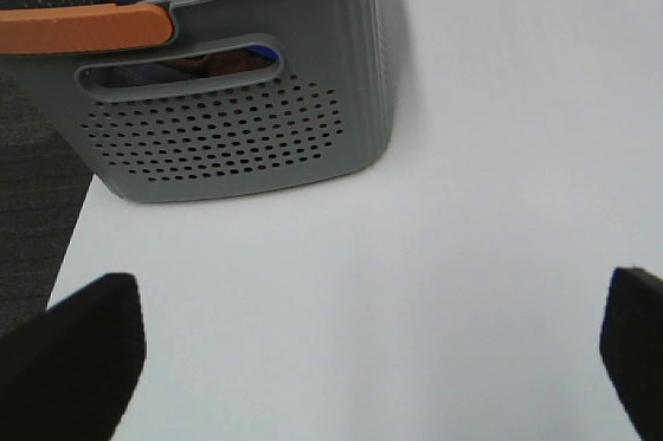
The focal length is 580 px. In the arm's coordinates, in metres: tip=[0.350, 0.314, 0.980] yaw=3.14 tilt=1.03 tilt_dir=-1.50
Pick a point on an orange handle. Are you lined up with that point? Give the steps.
Orange handle: at (85, 25)
Spot straight below the gripper: below the picture
Gap right in the picture: about -0.156 m
Gap up in the picture: about 0.194 m
Picture right, in the arm's axes = (cos(yaw), sin(yaw)) = (cos(3.14), sin(3.14)) = (-1.000, 0.002)
Picture up, in the arm's axes = (-sin(yaw), cos(yaw)) = (-0.002, -1.000)
Move = gap right * picture right + gap up * picture up = -0.156 * (-1.000, 0.002) + 0.194 * (-0.002, -1.000) = (0.156, -0.194) m
New position = tip + move = (0.350, 0.314) + (0.156, -0.194) = (0.506, 0.120) m
Distance to move = sqrt(0.156^2 + (-0.194)^2) = 0.249 m
Lined up (within 0.02 m)? 0.249 >= 0.02, so no
